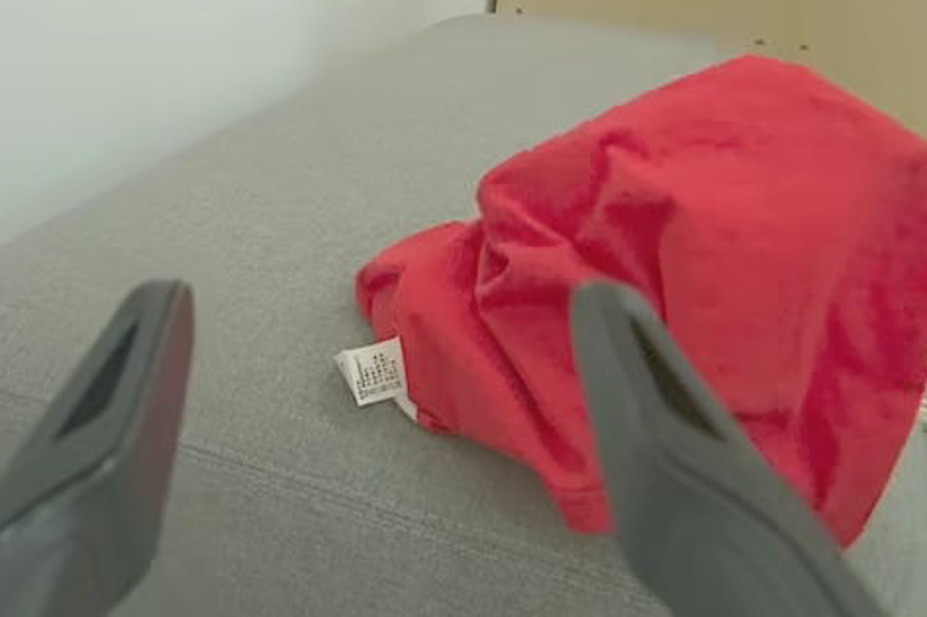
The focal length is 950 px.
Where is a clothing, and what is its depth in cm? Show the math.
Position in the image: (755, 237)
Edges: (485, 175), (910, 430)
Size in pixels = sqrt((910 - 485)^2 + (430 - 175)^2) = 496 px
Real size ≈ 21.3 cm
Depth = focal length * real size / size in pixels = 950 * 21.3 / 496 = 40.8 cm
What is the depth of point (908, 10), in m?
1.880
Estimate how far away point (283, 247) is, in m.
0.577
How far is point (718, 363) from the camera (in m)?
0.373
